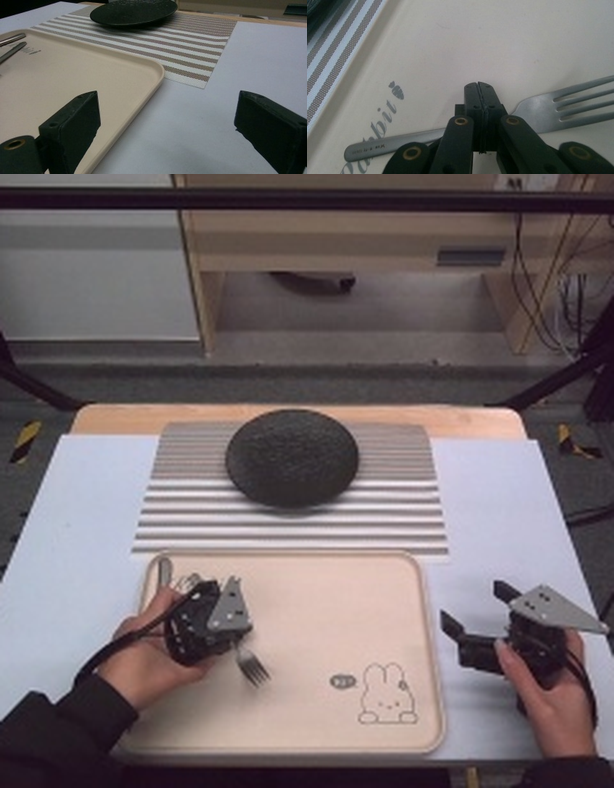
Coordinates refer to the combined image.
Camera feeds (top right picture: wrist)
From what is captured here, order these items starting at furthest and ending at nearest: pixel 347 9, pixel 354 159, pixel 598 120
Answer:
pixel 347 9, pixel 354 159, pixel 598 120

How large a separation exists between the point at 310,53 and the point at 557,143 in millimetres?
249

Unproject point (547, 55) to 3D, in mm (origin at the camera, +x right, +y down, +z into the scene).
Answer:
(62, -22, 111)

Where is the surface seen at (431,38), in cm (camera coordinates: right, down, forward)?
(-2.6, -4.2, 13.8)

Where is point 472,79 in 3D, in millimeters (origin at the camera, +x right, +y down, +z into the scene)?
(9, -5, 119)

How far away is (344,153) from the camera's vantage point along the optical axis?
12.6cm

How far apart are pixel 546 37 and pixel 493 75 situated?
4.8 centimetres

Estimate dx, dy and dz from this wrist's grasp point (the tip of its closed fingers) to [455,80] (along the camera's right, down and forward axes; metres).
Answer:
(-0.013, -0.012, 0.008)

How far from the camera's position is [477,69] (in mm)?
121

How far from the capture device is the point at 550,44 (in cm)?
11.3

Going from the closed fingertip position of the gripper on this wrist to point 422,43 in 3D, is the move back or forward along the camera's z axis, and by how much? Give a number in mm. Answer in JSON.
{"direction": "forward", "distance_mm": 26}

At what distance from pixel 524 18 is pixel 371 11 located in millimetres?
157

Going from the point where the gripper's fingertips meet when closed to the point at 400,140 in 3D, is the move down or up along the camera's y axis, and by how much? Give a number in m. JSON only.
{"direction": "down", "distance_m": 0.033}

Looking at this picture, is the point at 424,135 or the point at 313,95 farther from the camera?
the point at 313,95

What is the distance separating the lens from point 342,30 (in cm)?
17.1

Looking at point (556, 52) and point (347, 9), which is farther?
point (347, 9)

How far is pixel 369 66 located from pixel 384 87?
0.029m

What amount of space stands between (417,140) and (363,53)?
9.5cm

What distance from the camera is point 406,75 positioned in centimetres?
13.3

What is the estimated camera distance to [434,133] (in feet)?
0.342

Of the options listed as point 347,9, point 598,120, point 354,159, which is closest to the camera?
point 598,120

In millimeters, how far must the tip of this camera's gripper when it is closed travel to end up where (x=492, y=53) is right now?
37

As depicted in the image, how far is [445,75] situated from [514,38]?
0.199 ft

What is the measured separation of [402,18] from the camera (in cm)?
15.3

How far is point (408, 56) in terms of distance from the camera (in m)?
0.139

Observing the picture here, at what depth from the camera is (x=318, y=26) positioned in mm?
183

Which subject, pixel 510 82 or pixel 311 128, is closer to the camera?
pixel 510 82
